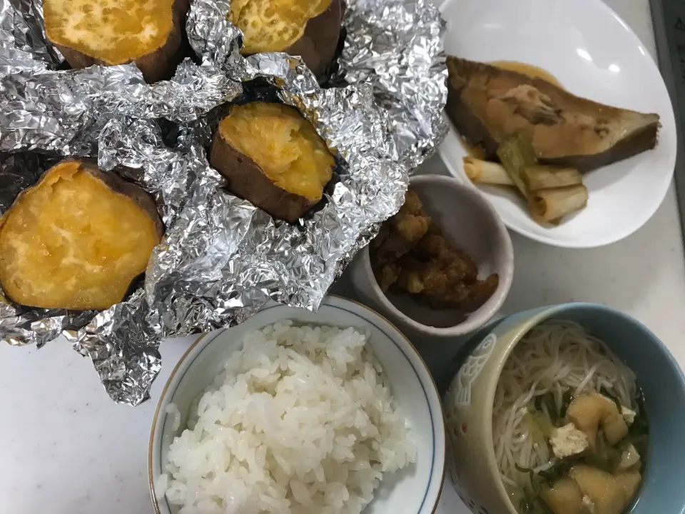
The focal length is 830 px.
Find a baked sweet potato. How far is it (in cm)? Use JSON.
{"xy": [272, 158], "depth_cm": 30.5}
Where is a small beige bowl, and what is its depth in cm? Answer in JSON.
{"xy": [462, 233], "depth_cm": 36.4}
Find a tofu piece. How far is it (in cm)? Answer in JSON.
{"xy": [597, 417], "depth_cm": 31.8}
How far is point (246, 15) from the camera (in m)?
0.32
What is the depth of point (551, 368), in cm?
33.0
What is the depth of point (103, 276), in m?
0.29
